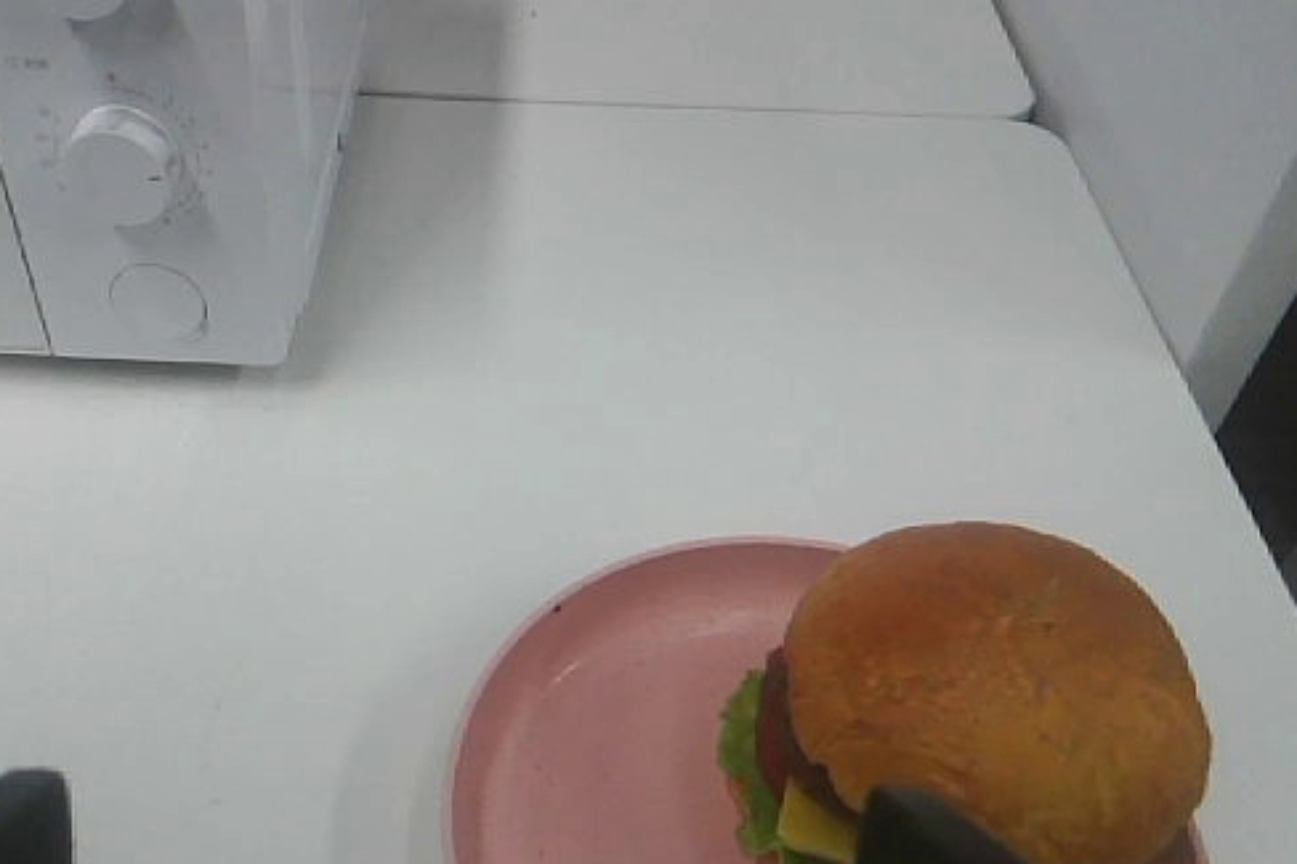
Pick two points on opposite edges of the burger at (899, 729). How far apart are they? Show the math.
True size ~ 12.1 cm
Edge pixels: (717, 747), (1196, 700)
Size in pixels = sqrt((1196 - 717)**2 + (747 - 700)**2) = 481 px
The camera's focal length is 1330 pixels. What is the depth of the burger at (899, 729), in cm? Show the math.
Distance from the camera = focal length * true size / size in pixels = 1330 * 12.1 / 481 = 33.5 cm
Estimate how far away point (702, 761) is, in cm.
40.0
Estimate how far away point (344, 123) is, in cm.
62.0
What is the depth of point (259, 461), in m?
0.494
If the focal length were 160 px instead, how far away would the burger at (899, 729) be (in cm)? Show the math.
Distance from the camera = focal length * true size / size in pixels = 160 * 12.1 / 481 = 4.0 cm
